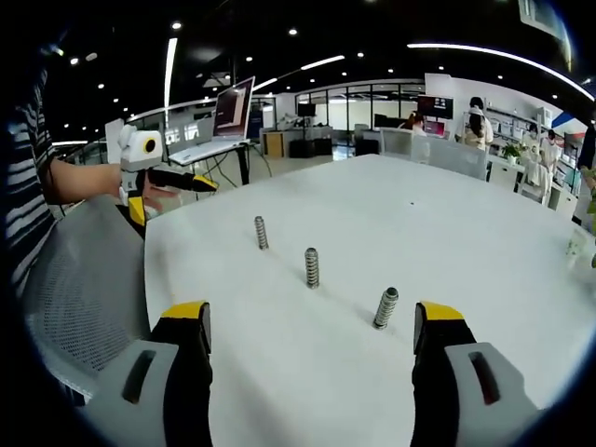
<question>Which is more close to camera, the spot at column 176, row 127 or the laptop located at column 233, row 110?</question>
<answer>the laptop located at column 233, row 110</answer>
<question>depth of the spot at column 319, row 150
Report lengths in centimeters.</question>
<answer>506.5 centimeters</answer>
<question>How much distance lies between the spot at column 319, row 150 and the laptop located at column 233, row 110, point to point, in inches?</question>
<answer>184.6 inches</answer>
